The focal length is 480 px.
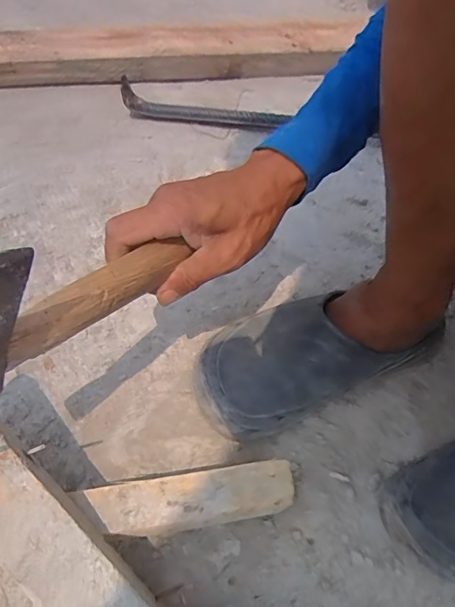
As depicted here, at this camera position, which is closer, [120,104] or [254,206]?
[254,206]

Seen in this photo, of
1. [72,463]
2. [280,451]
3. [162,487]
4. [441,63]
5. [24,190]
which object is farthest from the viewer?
[24,190]

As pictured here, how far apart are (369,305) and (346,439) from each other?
136 millimetres

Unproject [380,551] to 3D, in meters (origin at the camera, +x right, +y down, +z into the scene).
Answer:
(0.130, 0.217, 0.427)

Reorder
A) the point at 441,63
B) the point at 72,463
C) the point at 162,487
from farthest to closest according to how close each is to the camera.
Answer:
1. the point at 72,463
2. the point at 162,487
3. the point at 441,63

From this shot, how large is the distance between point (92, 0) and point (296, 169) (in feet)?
2.038

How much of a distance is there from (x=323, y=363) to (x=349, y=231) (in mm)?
230

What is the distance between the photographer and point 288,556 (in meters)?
0.415

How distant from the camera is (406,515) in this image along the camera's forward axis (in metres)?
0.410

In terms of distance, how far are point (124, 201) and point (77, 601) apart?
429 mm

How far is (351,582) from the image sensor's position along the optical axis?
0.411 m

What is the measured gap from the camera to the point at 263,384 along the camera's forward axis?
435 millimetres

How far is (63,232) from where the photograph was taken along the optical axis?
0.551 m

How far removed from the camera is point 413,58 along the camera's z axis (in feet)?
0.769

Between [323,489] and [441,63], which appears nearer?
[441,63]

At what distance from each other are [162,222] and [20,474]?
19.8cm

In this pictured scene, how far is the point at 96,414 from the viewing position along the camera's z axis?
44.6 centimetres

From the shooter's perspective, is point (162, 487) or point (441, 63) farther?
point (162, 487)

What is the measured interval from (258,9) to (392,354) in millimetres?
601

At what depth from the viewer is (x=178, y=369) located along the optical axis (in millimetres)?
486

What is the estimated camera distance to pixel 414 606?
409 millimetres

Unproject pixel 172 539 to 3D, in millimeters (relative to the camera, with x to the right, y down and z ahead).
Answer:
(-49, 207, 403)

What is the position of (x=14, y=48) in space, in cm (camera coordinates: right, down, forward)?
(-28.3, -33.5, 62.6)
